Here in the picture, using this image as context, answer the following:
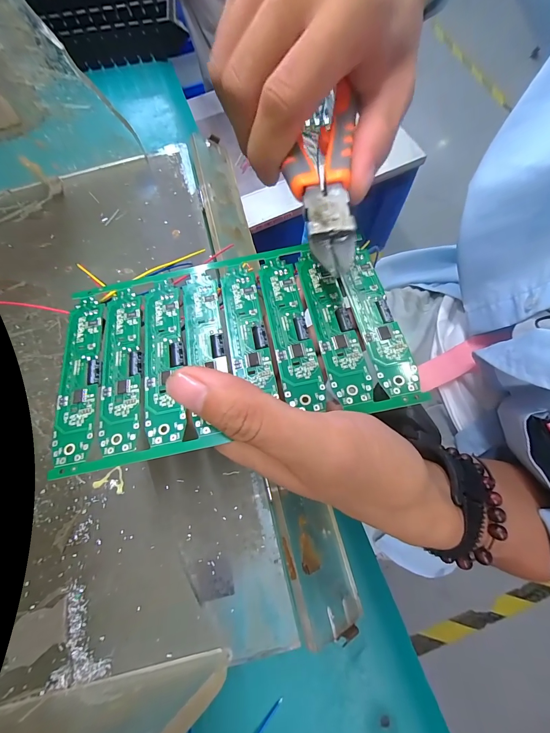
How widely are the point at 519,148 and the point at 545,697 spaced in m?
1.32

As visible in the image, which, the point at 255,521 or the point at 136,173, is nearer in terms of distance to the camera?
the point at 255,521

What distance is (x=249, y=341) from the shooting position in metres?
0.15

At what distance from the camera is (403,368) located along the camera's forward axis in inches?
5.31

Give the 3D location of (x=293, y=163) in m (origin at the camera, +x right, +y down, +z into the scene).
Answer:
(0.009, -0.096, 0.146)

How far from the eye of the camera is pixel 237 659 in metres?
0.16

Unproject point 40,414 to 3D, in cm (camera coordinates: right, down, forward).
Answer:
(-16.7, 3.4, 22.1)

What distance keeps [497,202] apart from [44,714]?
411 millimetres

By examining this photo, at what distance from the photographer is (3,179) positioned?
11.05 inches

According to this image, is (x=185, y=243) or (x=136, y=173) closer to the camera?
(x=185, y=243)

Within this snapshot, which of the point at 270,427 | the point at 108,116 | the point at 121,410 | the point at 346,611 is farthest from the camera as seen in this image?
the point at 108,116

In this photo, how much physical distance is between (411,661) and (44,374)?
0.30 metres

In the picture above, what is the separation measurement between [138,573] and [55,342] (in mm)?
174

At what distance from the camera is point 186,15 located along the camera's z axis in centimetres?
61.7

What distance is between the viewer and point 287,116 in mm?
128

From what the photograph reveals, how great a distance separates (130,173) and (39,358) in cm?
18.7

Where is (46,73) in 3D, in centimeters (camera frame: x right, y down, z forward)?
(-16.6, -21.3, 22.5)

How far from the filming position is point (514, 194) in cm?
22.0

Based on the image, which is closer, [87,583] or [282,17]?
[282,17]

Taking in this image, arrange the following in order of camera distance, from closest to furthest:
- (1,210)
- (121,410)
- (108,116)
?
(121,410) → (108,116) → (1,210)

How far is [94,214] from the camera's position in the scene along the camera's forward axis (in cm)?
27.5

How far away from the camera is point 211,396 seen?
113mm

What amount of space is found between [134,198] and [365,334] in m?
0.25
